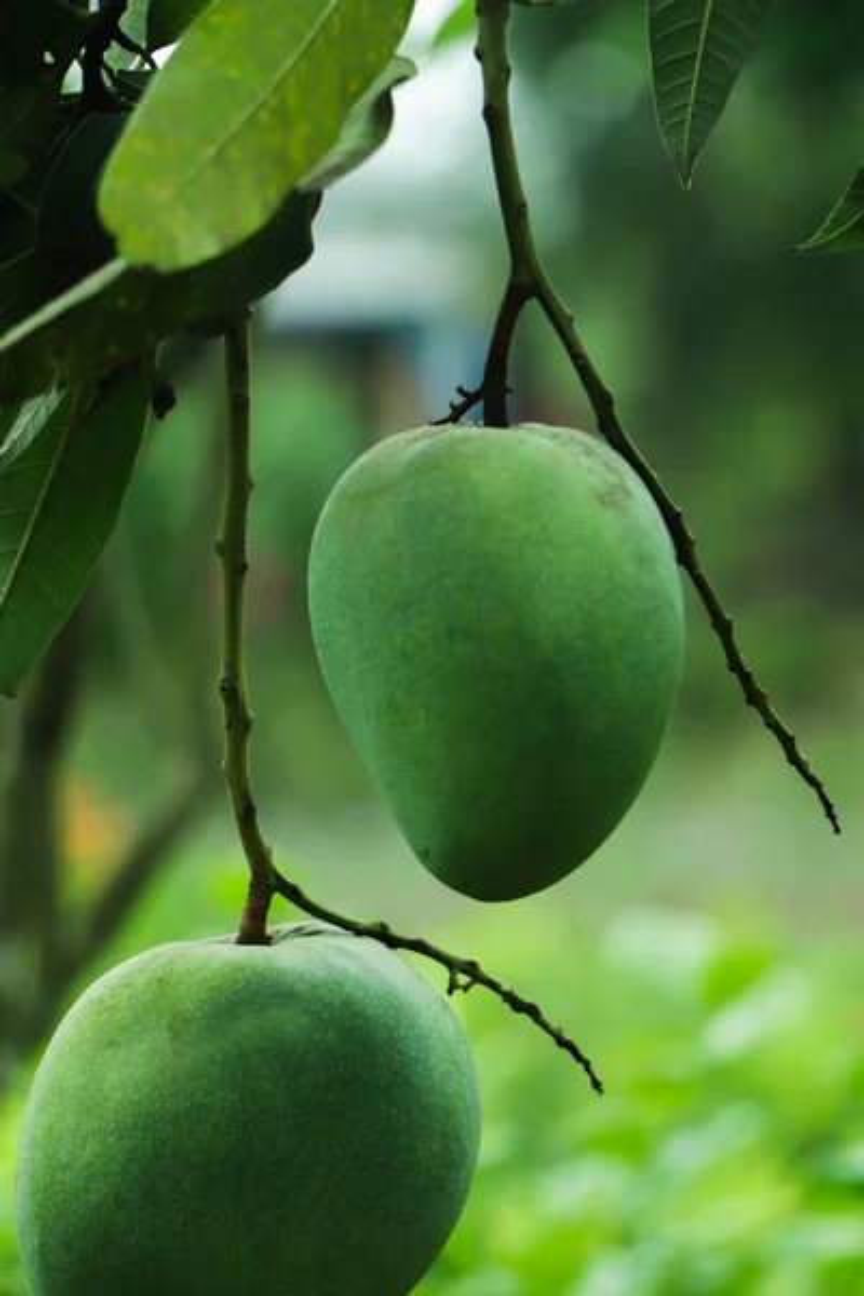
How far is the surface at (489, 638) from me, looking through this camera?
61.6 centimeters
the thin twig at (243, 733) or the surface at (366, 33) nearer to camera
the surface at (366, 33)
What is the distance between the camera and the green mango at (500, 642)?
61.5 centimeters
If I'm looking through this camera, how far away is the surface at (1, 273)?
64.3 centimeters
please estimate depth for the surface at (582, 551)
62.9 centimeters
